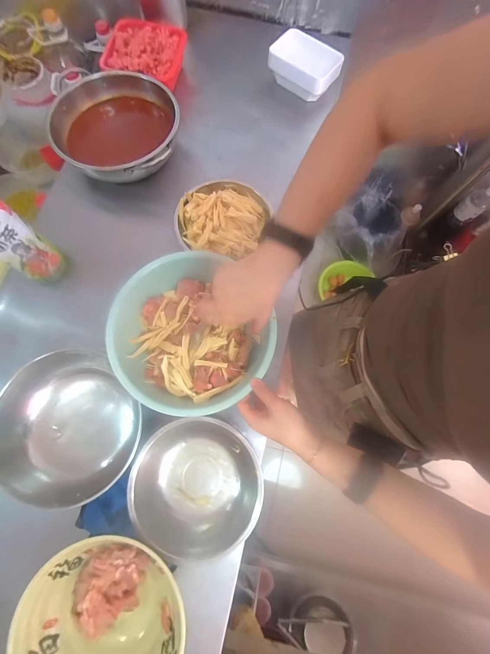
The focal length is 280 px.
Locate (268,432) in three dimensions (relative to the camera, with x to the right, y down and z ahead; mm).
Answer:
(33, 150, 393)

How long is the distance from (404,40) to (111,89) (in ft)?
2.499

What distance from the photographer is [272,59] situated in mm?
658

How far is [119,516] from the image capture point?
0.439m

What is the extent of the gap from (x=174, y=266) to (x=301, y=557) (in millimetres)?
1212

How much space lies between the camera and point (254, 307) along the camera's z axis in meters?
0.364

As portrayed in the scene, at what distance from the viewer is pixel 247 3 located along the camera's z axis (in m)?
0.756

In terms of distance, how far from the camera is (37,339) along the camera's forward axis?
0.581 metres

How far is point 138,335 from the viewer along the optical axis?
50.8 cm

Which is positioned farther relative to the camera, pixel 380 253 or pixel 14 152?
pixel 380 253

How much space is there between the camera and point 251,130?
0.701 metres

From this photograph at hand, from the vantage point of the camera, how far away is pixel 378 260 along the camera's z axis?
1.239 meters

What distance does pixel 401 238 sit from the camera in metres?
1.305

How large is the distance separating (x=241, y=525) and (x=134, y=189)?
725mm

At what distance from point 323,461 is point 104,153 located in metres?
0.762

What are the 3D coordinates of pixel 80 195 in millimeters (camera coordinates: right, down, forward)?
(-379, -302, 638)

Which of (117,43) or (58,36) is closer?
(117,43)

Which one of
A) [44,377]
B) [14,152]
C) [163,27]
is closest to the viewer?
[44,377]

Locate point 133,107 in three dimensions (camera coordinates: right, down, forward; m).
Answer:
(-0.258, -0.509, 0.643)

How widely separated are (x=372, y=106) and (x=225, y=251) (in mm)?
340

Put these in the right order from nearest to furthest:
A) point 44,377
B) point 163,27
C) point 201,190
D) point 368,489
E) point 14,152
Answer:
point 368,489 < point 44,377 < point 201,190 < point 163,27 < point 14,152

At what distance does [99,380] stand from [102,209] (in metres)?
0.420
